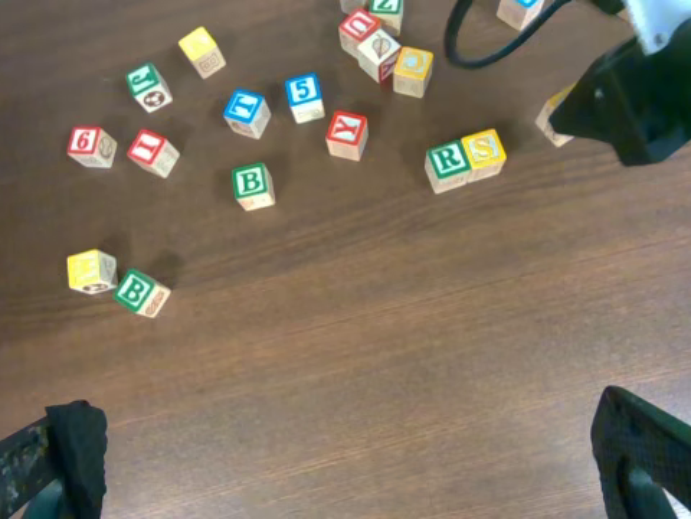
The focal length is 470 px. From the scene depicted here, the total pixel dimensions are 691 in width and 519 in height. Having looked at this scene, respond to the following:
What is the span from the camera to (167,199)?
1.492 ft

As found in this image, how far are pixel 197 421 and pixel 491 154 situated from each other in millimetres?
338

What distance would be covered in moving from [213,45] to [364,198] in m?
0.218

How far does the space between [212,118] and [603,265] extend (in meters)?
0.390

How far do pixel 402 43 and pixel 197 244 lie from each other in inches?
11.20

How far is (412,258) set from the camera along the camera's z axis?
0.413 m

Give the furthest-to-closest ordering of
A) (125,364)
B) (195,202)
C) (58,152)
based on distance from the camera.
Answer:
(58,152)
(195,202)
(125,364)

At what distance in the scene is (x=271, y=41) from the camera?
19.29 inches

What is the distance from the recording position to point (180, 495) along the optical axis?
38.4 cm

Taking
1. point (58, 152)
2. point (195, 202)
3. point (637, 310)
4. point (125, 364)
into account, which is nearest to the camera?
point (637, 310)

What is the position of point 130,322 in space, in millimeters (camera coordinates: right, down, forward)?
(-199, 58, 426)

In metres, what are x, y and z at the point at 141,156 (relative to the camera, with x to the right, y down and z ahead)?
(-0.192, -0.097, 0.435)

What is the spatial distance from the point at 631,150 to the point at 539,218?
0.132 metres

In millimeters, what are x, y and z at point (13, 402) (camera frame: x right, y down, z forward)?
(-305, 132, 418)

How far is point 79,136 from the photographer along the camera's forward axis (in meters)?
0.447

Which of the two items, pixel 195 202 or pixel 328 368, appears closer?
pixel 328 368

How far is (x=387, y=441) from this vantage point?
378 mm

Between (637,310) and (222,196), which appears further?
(222,196)

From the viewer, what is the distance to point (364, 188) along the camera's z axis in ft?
1.429

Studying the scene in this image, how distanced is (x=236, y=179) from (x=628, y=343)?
355 mm

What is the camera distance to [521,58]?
453mm

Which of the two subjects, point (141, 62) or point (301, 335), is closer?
point (301, 335)

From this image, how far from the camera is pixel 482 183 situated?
424 millimetres
